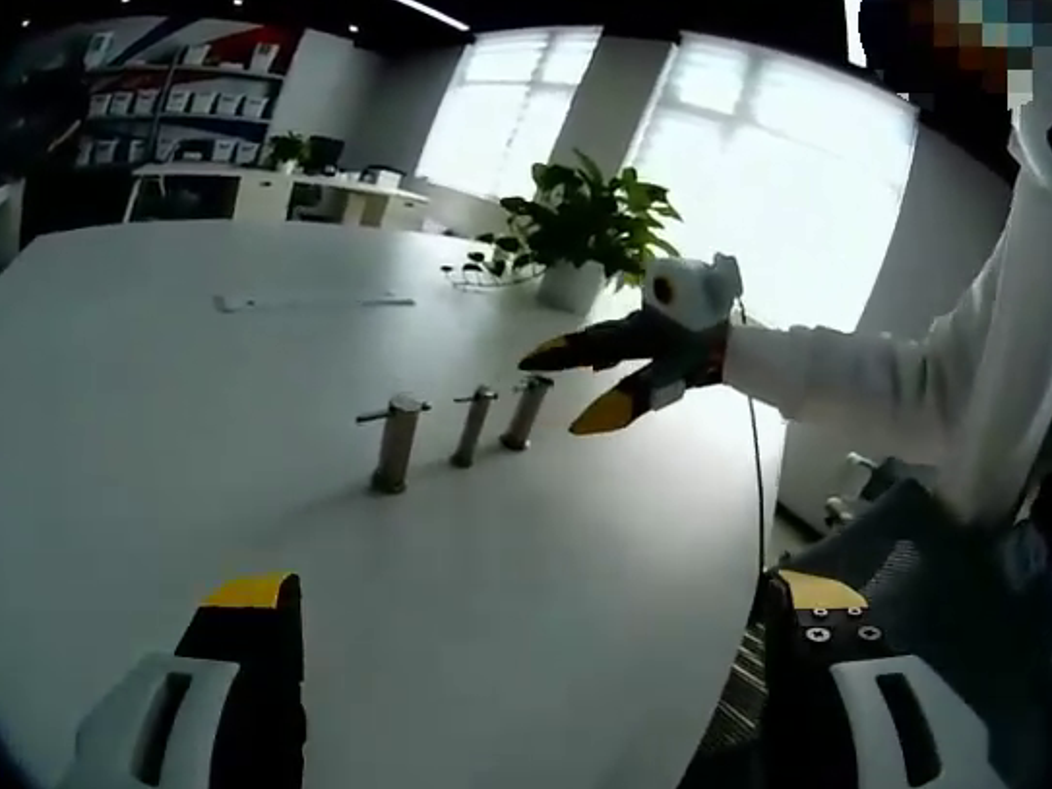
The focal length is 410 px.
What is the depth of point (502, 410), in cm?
40.6
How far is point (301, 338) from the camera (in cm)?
38.5
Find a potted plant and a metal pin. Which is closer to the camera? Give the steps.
Potted plant: at (587, 229), depth ≈ 81.5 cm
Metal pin: at (535, 384), depth ≈ 33.7 cm
Depths: 33.7 < 81.5
Answer: metal pin
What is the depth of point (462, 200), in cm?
352.6
